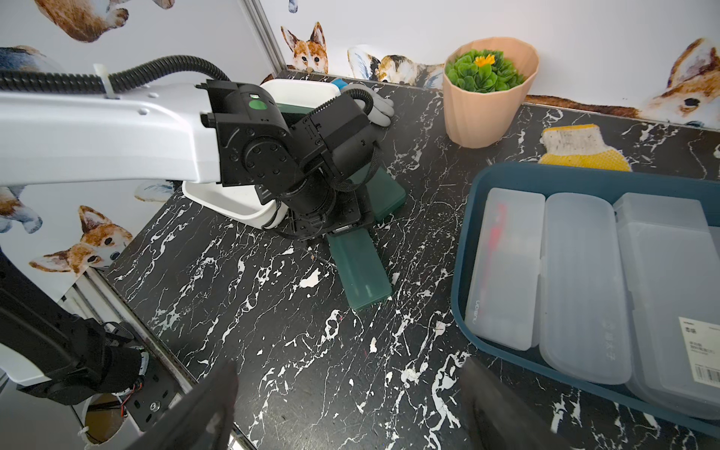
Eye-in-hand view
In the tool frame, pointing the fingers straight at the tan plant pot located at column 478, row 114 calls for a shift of 20.4 centimeters to the right and 5.9 centimeters up.
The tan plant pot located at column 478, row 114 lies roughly 43.3 centimeters from the fingertips.
